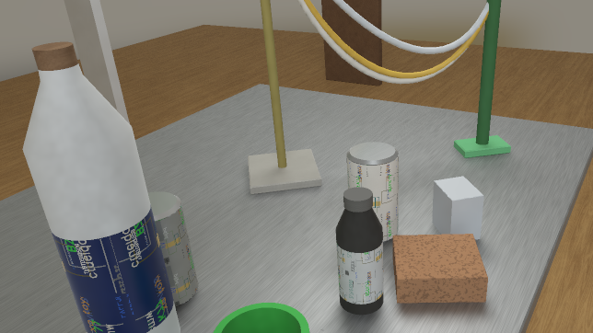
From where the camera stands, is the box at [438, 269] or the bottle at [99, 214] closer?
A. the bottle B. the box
A.
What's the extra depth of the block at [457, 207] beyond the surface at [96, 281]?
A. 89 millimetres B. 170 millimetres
B.
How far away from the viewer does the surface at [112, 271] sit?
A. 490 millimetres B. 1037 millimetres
A.
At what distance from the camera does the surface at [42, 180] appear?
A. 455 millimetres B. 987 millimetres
A.
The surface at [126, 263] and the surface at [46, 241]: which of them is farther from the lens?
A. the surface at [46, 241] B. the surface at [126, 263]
A.
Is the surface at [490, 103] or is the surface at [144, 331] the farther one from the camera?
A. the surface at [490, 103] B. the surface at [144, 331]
A.
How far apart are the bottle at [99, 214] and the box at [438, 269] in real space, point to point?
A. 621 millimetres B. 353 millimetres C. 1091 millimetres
B.
